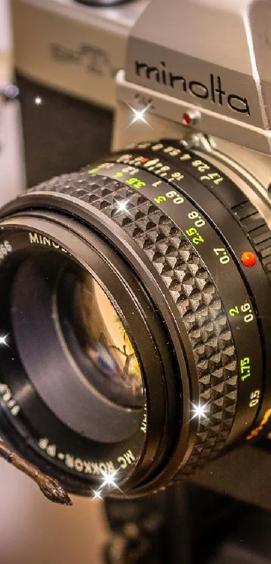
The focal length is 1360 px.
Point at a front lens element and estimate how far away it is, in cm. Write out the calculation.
Pixel: (99, 339)
Edge pixels: (65, 269), (132, 407)
Apparent size = √((132 − 65)² + (407 − 269)²) = 153 px
Real size ≈ 3.2 cm
Distance = focal length × real size / apparent size = 1360 × 3.2 / 153 = 28.4 cm
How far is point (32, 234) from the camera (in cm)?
25.8
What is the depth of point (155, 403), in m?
0.247
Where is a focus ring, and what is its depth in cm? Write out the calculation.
Pixel: (181, 291)
Edge pixels: (103, 176), (232, 424)
Apparent size = √((232 − 103)² + (424 − 176)²) = 280 px
Real size ≈ 5.2 cm
Distance = focal length × real size / apparent size = 1360 × 5.2 / 280 = 25.3 cm
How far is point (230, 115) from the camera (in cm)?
26.6
